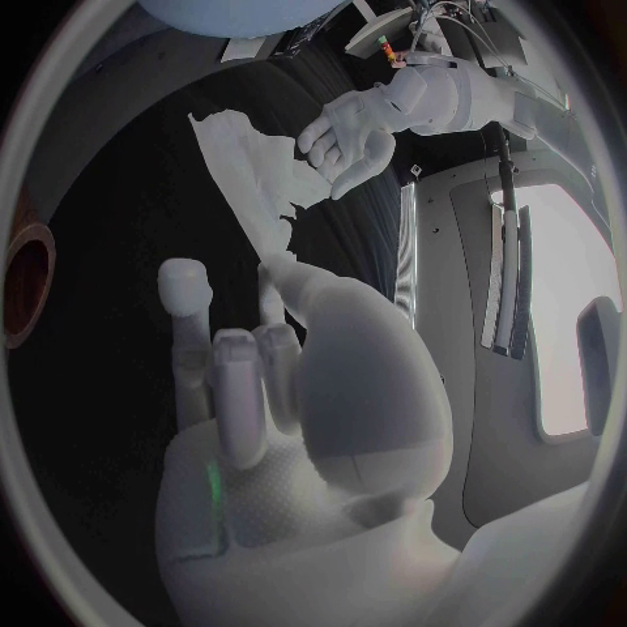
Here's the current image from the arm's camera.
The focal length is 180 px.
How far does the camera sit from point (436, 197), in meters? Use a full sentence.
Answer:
The distance between the lens and point (436, 197) is 1.76 m.
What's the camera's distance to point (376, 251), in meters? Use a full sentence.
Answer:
The camera is separated from point (376, 251) by 1.30 m.
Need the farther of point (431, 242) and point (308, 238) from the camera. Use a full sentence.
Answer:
Of point (431, 242) and point (308, 238), the one with the larger depth is point (431, 242).
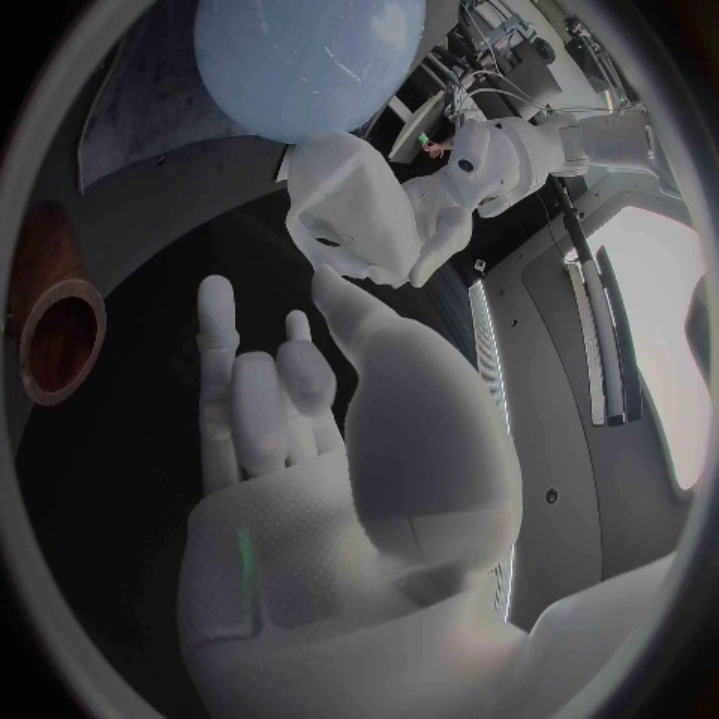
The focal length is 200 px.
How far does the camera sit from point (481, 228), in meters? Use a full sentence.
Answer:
The distance between the lens and point (481, 228) is 2.21 m.
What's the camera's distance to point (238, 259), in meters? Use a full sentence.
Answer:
The camera is separated from point (238, 259) by 0.56 m.
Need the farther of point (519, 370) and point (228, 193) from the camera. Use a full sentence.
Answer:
Of point (519, 370) and point (228, 193), the one with the larger depth is point (519, 370).
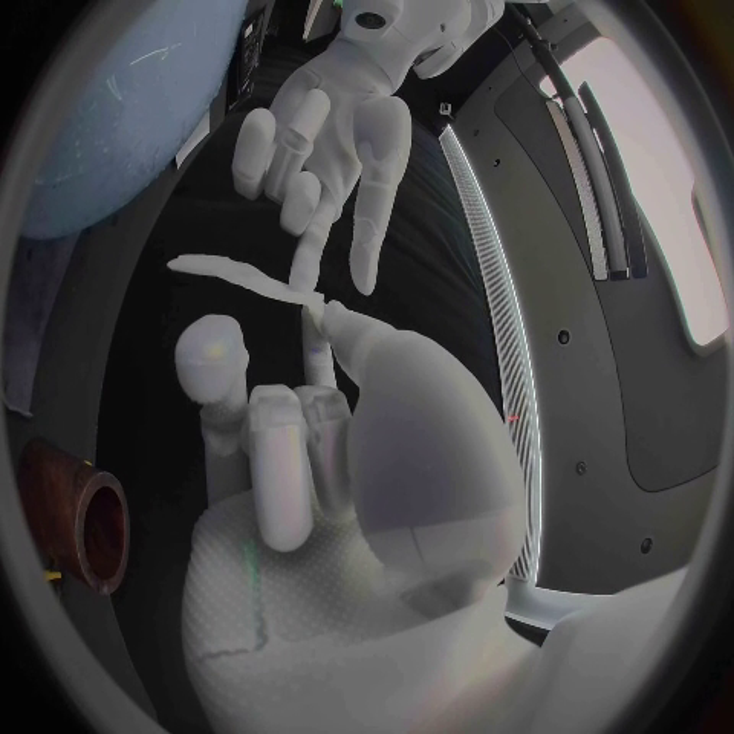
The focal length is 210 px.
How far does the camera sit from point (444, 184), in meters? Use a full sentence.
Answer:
The distance between the lens and point (444, 184) is 1.43 m.
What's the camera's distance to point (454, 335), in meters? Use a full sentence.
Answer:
The camera is separated from point (454, 335) by 0.95 m.
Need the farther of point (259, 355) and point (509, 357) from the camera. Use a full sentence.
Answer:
Of point (259, 355) and point (509, 357), the one with the larger depth is point (509, 357).
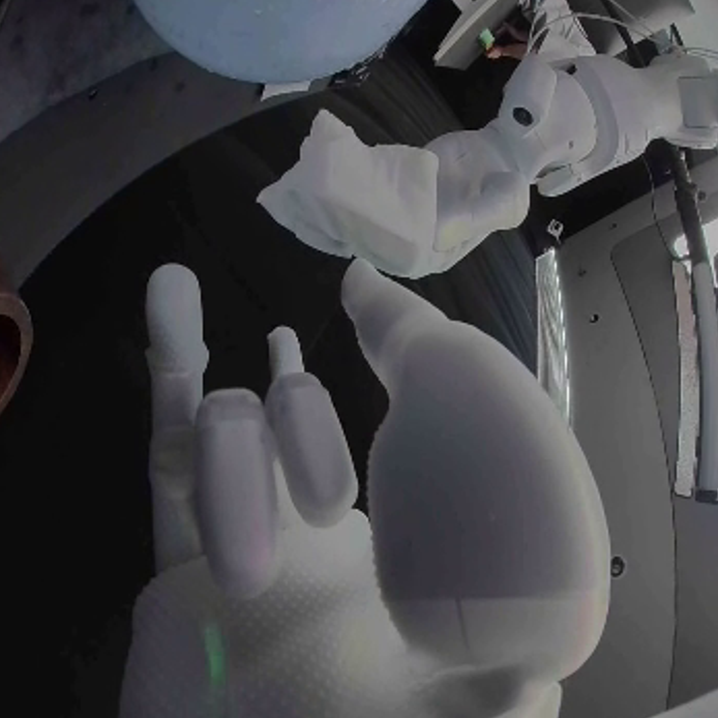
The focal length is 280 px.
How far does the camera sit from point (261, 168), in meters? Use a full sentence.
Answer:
The distance between the lens and point (261, 168) is 0.69 m.
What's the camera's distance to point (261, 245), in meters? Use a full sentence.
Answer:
The camera is separated from point (261, 245) by 0.63 m.
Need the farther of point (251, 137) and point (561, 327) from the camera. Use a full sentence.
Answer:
Of point (251, 137) and point (561, 327), the one with the larger depth is point (561, 327).
